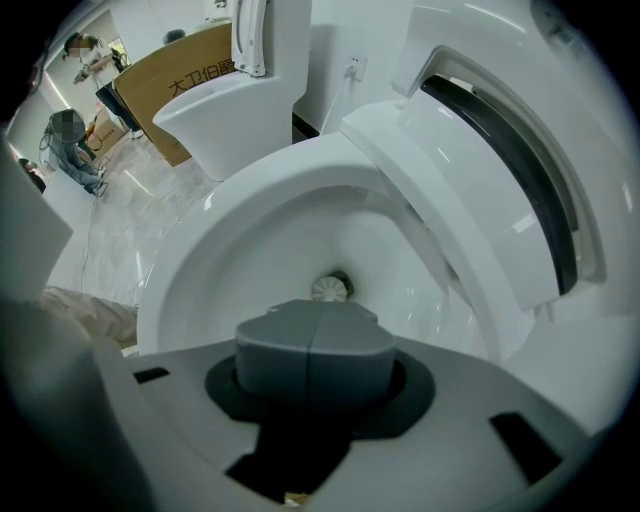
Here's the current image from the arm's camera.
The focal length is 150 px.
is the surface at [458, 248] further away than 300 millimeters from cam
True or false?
False
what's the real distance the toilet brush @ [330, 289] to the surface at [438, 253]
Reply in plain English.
The actual distance between the toilet brush @ [330, 289] and the surface at [438, 253] is close to 229 millimeters.
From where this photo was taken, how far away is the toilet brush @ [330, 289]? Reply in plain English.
From the lens, the toilet brush @ [330, 289] is about 341 millimeters away.
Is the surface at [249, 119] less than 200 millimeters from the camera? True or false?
False
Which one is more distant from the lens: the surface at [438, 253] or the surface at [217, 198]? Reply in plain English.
Looking at the surface at [438, 253] and the surface at [217, 198], the one further back is the surface at [438, 253].
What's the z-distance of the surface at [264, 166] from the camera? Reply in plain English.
The surface at [264, 166] sits 162 millimeters from the camera.
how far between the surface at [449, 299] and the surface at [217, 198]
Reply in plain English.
A straight line from the surface at [449, 299] to the surface at [217, 198] would be 331 millimeters long.
